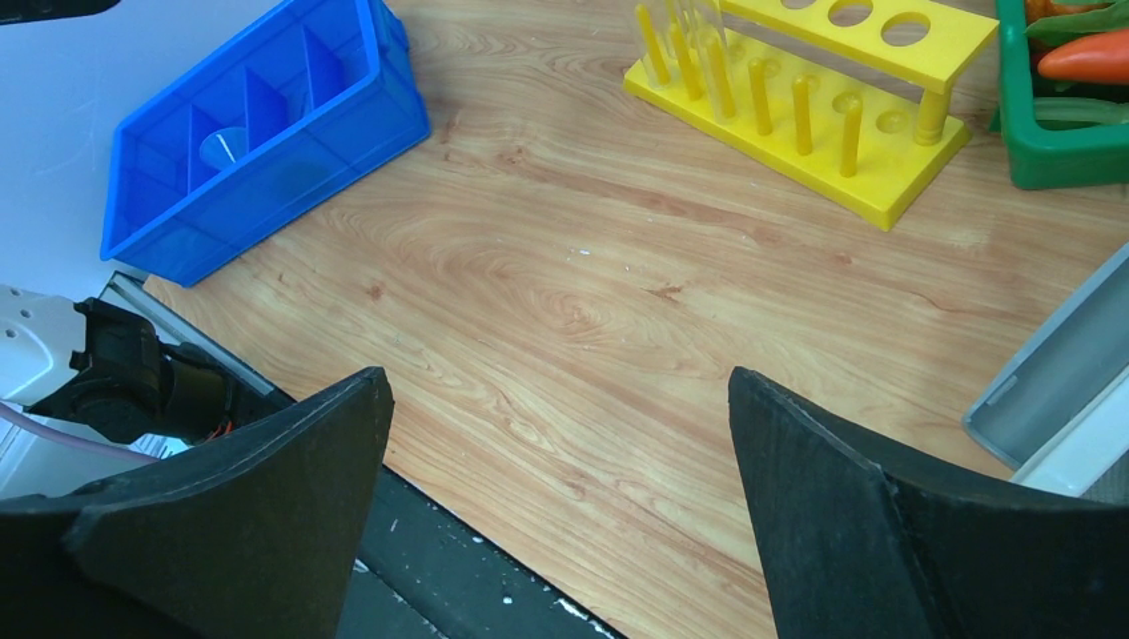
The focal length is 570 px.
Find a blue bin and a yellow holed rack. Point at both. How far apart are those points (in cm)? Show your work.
Blue bin: at (334, 49), depth ≈ 63.2 cm
Yellow holed rack: at (798, 100), depth ≈ 32.8 cm
Difference in the image plane ≈ 42.4 cm
Depth difference = 63.2 - 32.8 = 30.4 cm
Distance = sqrt(difference in the image plane^2 + depth difference^2) = sqrt(42.4^2 + 30.4^2) = 52.2 cm
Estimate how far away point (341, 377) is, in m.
0.488
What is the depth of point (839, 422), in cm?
10.5
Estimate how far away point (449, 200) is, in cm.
50.8
